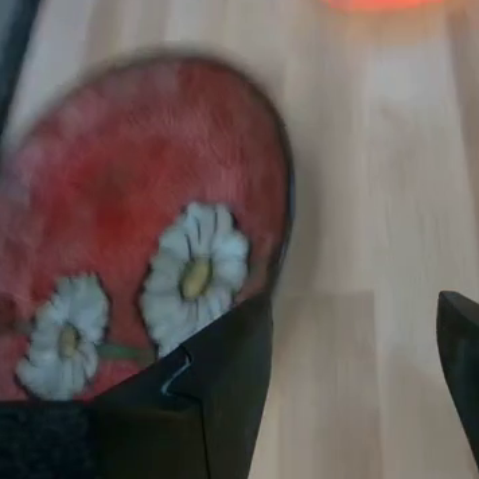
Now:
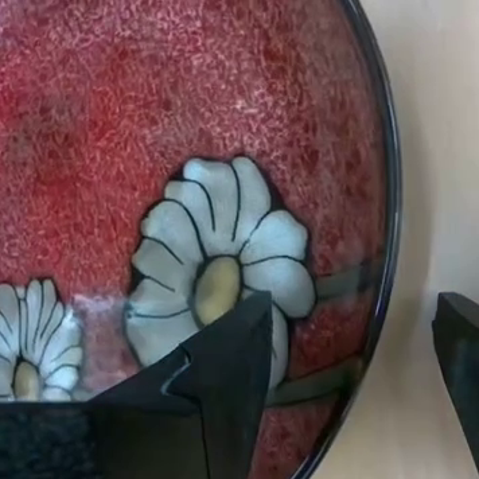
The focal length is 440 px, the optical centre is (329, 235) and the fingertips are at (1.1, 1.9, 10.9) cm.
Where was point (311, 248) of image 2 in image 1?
[250, 253]
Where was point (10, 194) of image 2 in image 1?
[80, 221]
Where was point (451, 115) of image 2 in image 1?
[338, 174]
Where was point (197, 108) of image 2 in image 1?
[199, 176]
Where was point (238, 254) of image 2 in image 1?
[211, 257]
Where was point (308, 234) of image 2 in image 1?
[250, 246]
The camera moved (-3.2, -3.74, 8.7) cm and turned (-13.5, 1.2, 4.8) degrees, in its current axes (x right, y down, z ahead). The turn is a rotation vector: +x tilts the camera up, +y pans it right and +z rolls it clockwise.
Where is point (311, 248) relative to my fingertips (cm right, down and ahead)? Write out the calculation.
Match in image 1: (250, 253)
Lens distortion: small
With the camera's turn undone = (250, 253) rotated by (13.5, -1.2, -4.8) degrees = (236, 155)
Disparity in y = 155 - 248 = -93 px
Pixels from centre = 155 - 235 = -80 px
Depth = (focal length · move down - pixels from centre · move ahead) / disparity = (440 · (-3.74) - (-80) · 8.7) / (-93) = (-1645.6 - (-696)) / (-93) = -949.6 / (-93) = 10.2 cm
Right of the camera = (x - centre x) · depth / focal length = (311 - 329) · 10.2 / 440 = -0.4 cm
Down from the camera = (y - centre y) · depth / focal length = (248 - 235) · 10.2 / 440 = 0.3 cm
From the fingertips = (right, down, depth) - fingertips = (-0.4, 0.3, 10.2) - (1.1, 1.9, 10.9) = (-1.5, -1.6, -0.7) cm
Is that point where the fingertips would close? maybe
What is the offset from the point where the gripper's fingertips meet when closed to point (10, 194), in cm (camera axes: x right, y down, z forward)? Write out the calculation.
Match in image 1: (80, 221)
Lens distortion: small
With the camera's turn undone = (80, 221) rotated by (13.5, -1.2, -4.8) degrees = (55, 136)
Disparity in y = 136 - 194 = -58 px
Pixels from centre = 136 - 235 = -99 px
Depth = (focal length · move down - pixels from centre · move ahead) / disparity = (440 · (-3.74) - (-99) · 8.7) / (-58) = (-1645.6 - (-861.3)) / (-58) = -784.3 / (-58) = 13.5 cm
Right of the camera = (x - centre x) · depth / focal length = (10 - 329) · 13.5 / 440 = -9.8 cm
Down from the camera = (y - centre y) · depth / focal length = (194 - 235) · 13.5 / 440 = -1.3 cm
From the fingertips = (right, down, depth) - fingertips = (-9.8, -1.3, 13.5) - (1.1, 1.9, 10.9) = (-10.9, -3.2, 2.6) cm
Is that point where the fingertips would close? no
